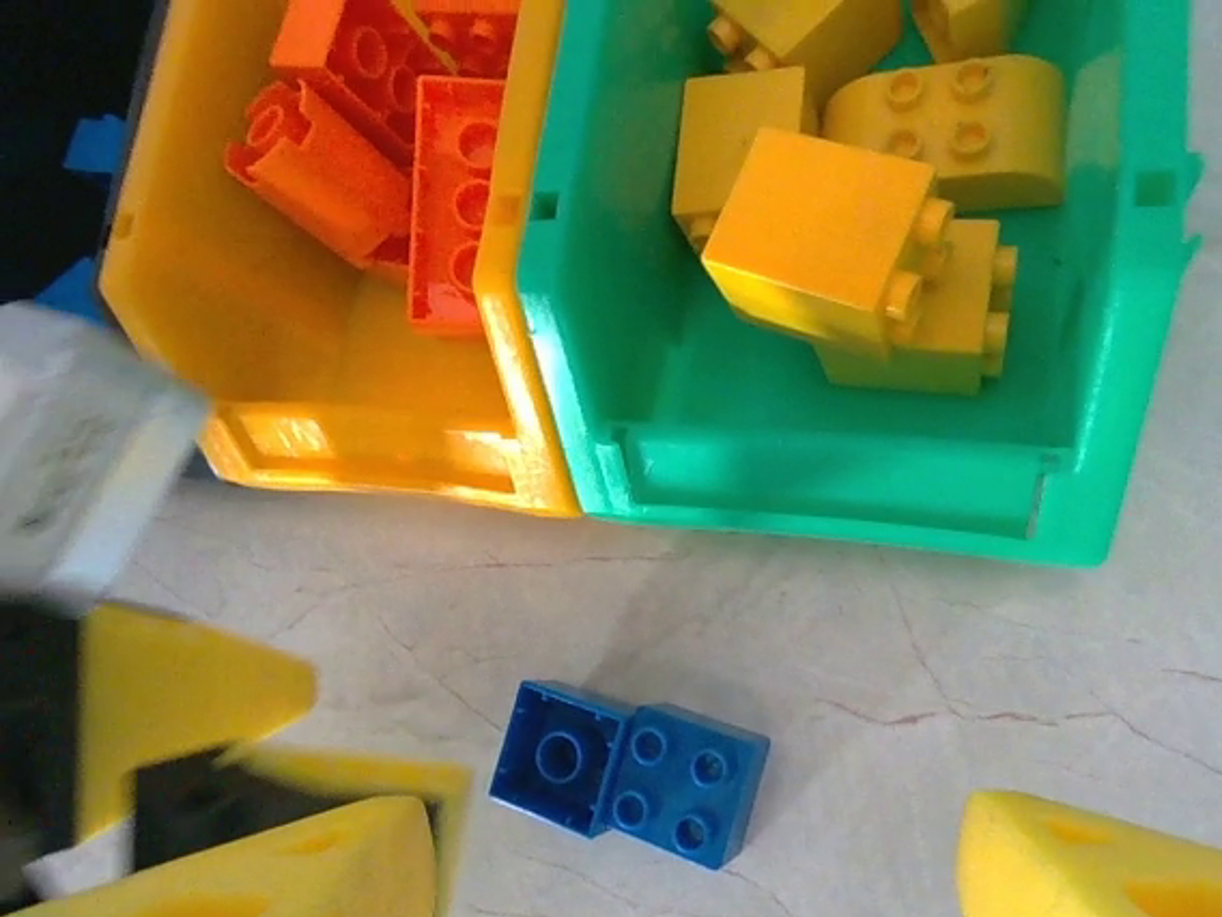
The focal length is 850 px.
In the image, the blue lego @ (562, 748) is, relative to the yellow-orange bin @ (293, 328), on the right.
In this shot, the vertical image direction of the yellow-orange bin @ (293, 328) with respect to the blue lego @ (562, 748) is up.
